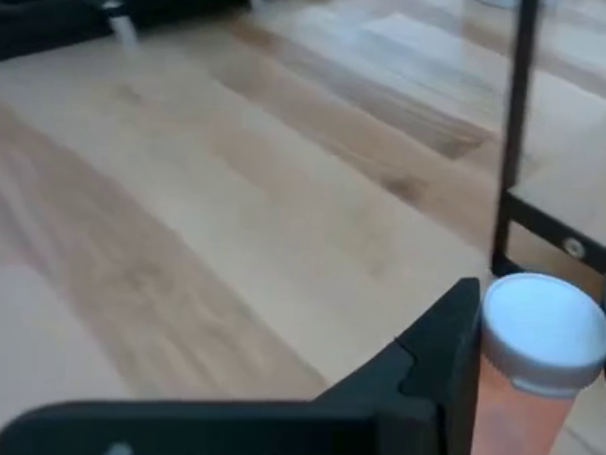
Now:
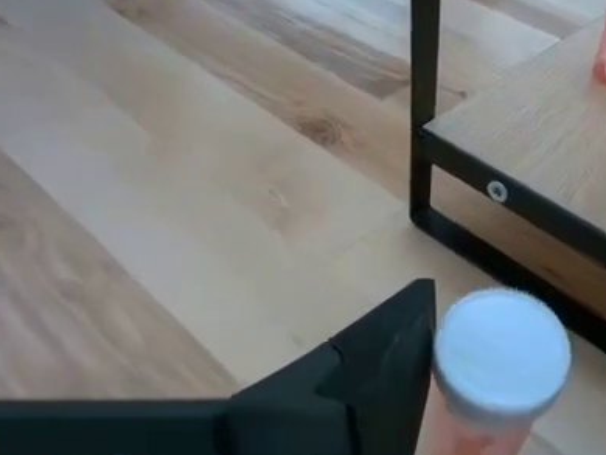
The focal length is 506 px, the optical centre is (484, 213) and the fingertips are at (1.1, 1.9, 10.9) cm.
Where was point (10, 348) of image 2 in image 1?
[172, 376]
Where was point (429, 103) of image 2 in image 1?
[513, 170]
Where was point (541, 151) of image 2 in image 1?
out of view
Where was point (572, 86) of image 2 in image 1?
out of view
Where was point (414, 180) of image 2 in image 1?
[496, 237]
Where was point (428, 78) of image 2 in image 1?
[515, 150]
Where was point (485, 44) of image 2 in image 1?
[542, 109]
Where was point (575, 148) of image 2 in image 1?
out of view
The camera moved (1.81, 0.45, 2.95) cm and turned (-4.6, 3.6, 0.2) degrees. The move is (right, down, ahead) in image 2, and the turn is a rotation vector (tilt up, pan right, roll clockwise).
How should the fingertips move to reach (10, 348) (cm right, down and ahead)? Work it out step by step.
Same point in image 1: (172, 376)
Lens distortion: small
Without the rotation = (172, 376) rotated by (4.6, -3.6, -0.2) degrees = (135, 339)
Parallax in x = 135 - 10 = 125 px
Pixels from centre = 135 - 484 = -349 px
Depth = (focal length × move right - pixels from centre × move ahead) / parallax = (506 × 1.81 - (-349) × 2.95) / 125 = (915.86 - (-1029.55)) / 125 = 1945.41 / 125 = 15.6 cm
Right of the camera ≈ -14.8 cm
Down from the camera ≈ 4.2 cm
From the fingertips = (right, down, depth) - fingertips = (-14.8, 4.2, 15.6) - (1.1, 1.9, 10.9) = (-15.9, 2.3, 4.7) cm
Between the fingers? no
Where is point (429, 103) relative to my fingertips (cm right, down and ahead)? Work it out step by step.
Same point in image 1: (513, 170)
Lens distortion: small
Without the rotation = (513, 170) rotated by (4.6, -3.6, -0.2) degrees = (481, 129)
Parallax in x = 481 - 429 = 52 px
Pixels from centre = 481 - 484 = -3 px
Depth = (focal length × move right - pixels from centre × move ahead) / parallax = (506 × 1.81 - (-3) × 2.95) / 52 = (915.86 - (-8.85)) / 52 = 924.71 / 52 = 17.8 cm
Right of the camera = (x - centre x) × depth / focal length = (429 - 484) × 17.8 / 506 = -1.9 cm
Down from the camera = (y - centre y) × depth / focal length = (103 - 213) × 17.8 / 506 = -3.9 cm
From the fingertips = (right, down, depth) - fingertips = (-1.9, -3.9, 17.8) - (1.1, 1.9, 10.9) = (-3.0, -5.8, 6.9) cm
Between the fingers? no
